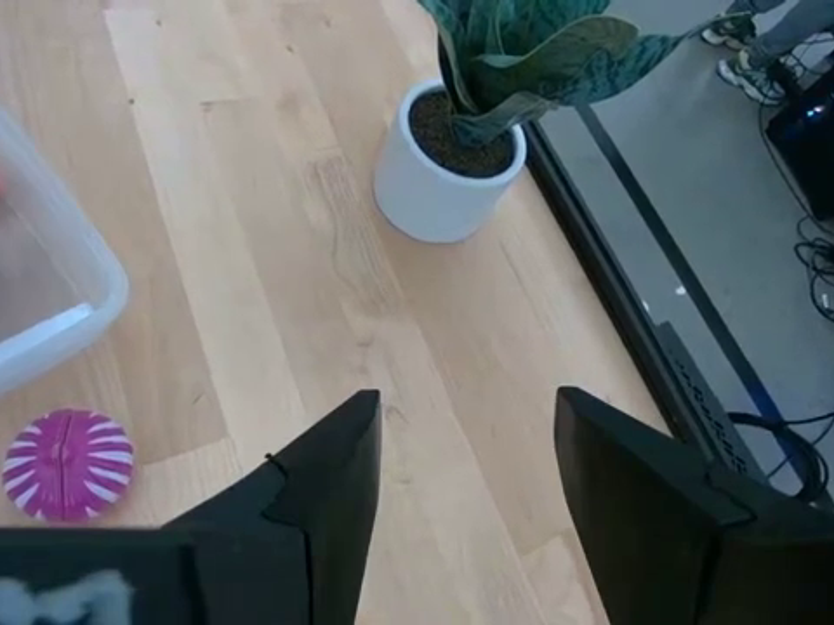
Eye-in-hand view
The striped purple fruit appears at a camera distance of 25.9 centimeters.
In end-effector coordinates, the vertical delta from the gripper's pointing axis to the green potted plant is 7.7 centimeters up.
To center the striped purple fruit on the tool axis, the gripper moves 17.1 centimeters left and 9.8 centimeters down.
